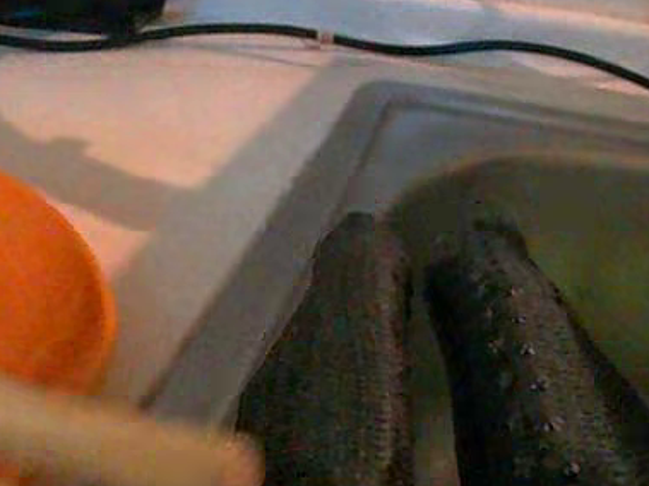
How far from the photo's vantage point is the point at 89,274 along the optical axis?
6.96 inches

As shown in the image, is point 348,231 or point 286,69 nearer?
point 348,231

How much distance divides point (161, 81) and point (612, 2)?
0.247 m

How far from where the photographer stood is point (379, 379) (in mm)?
64

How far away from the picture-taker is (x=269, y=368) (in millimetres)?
70

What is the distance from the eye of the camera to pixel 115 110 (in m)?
0.308

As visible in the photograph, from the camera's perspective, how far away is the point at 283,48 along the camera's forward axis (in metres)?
0.390

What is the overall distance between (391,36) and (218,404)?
284 mm

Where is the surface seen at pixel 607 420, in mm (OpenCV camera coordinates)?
(25, 16, 60)

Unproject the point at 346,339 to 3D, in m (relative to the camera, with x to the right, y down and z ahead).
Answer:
(0.002, 0.009, 0.068)

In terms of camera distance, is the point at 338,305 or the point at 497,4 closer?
the point at 338,305

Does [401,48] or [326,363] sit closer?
[326,363]

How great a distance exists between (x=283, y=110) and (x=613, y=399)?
10.84 inches

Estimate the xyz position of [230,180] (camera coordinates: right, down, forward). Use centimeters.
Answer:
(-3.5, -2.4, 26.2)

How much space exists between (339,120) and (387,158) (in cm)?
3.9

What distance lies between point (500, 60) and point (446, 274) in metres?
0.330

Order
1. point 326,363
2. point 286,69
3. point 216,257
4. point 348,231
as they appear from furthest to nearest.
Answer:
point 286,69 → point 216,257 → point 348,231 → point 326,363

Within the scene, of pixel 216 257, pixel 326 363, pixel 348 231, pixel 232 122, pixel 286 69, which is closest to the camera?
pixel 326 363

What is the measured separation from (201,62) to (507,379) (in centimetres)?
33.0

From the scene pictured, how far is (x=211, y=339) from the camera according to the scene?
18.4 centimetres

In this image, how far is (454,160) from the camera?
0.295 meters

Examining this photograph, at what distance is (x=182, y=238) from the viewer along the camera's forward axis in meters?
0.225

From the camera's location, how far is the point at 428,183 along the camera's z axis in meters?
0.280
